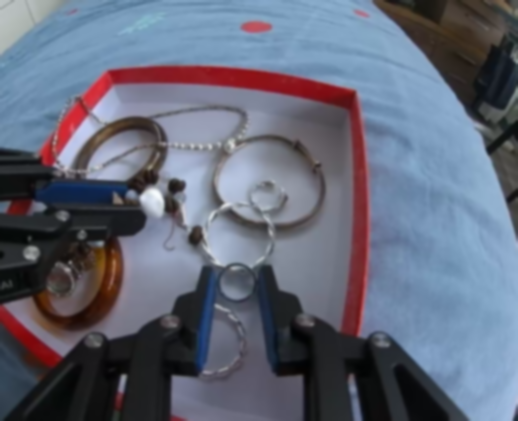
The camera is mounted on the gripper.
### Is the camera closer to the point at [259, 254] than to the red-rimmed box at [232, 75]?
Yes.

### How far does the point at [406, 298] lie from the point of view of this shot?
Approx. 117 mm.

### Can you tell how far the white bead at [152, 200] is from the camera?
Approx. 128 mm.

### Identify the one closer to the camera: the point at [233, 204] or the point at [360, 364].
The point at [360, 364].

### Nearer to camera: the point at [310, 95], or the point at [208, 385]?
The point at [208, 385].

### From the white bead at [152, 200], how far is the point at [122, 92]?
Approx. 128 mm.

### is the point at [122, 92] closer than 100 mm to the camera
No.

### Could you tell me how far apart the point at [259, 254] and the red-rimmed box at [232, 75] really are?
Approx. 124 mm.

